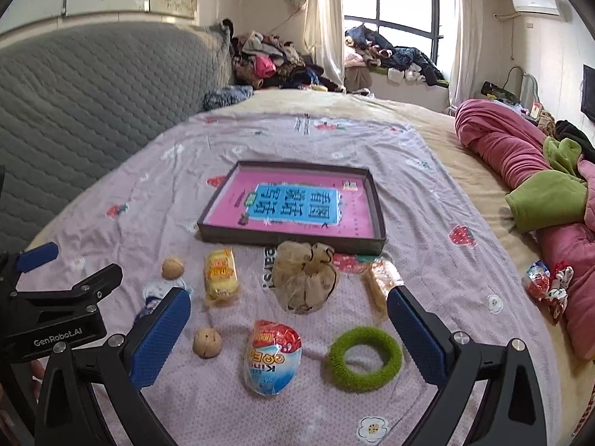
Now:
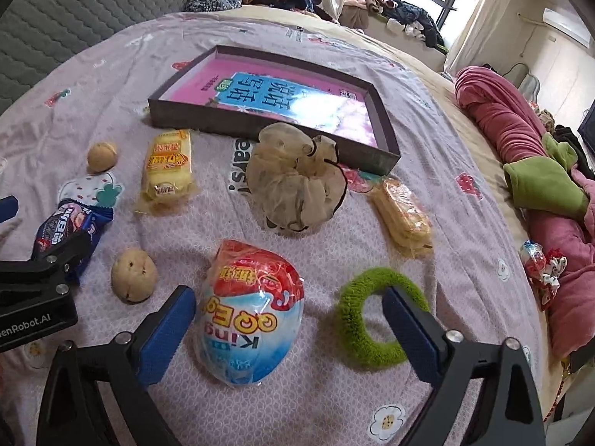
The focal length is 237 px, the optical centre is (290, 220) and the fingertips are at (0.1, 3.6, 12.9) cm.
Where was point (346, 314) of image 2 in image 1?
[332, 357]
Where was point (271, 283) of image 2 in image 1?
[280, 340]
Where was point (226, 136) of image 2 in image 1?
[257, 246]
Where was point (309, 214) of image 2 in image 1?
[311, 299]
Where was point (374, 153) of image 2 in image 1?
[365, 241]
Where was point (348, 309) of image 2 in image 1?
[333, 354]
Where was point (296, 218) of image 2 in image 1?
[304, 302]
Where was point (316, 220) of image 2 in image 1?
[316, 302]
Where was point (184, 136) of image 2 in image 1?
[228, 254]
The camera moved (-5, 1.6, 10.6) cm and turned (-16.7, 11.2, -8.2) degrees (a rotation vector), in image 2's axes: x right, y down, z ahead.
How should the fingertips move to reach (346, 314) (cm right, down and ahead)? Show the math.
Same point in image 1: (332, 357)
Lens distortion: significant, but it mostly cancels in the depth
With the camera's turn undone = (332, 357) rotated by (16.7, -11.2, 8.2) degrees = (270, 276)
Parallax in x = 270 - 346 = -76 px
Pixels from centre = 270 - 290 = -20 px
Depth = (focal length × move right - pixels from centre × move ahead) / parallax = (237 × (-5) - (-20) × 10.6) / (-76) = (-1185 - (-212)) / (-76) = -973 / (-76) = 12.8 cm
Right of the camera ≈ 3.3 cm
Down from the camera ≈ 5.5 cm
Offset = (right, down, depth) - fingertips = (3.3, 5.5, 12.8) - (0.1, 3.6, 12.9) = (3.2, 1.9, -0.1) cm
Between the fingers? maybe
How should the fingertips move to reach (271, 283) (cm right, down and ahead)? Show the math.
Same point in image 1: (280, 340)
Lens distortion: small
With the camera's turn undone = (280, 340) rotated by (16.7, -11.2, 8.2) degrees = (224, 259)
Parallax in x = 224 - 271 = -47 px
Pixels from centre = 224 - 290 = -66 px
Depth = (focal length × move right - pixels from centre × move ahead) / parallax = (237 × (-5) - (-66) × 10.6) / (-47) = (-1185 - (-699.6)) / (-47) = -485.4 / (-47) = 10.3 cm
Right of the camera = (x - centre x) × depth / focal length = (271 - 290) × 10.3 / 237 = -0.8 cm
Down from the camera = (y - centre y) × depth / focal length = (283 - 220) × 10.3 / 237 = 2.7 cm
Offset = (right, down, depth) - fingertips = (-0.8, 2.7, 10.3) - (0.1, 3.6, 12.9) = (-0.9, -0.9, -2.6) cm
Between the fingers? maybe
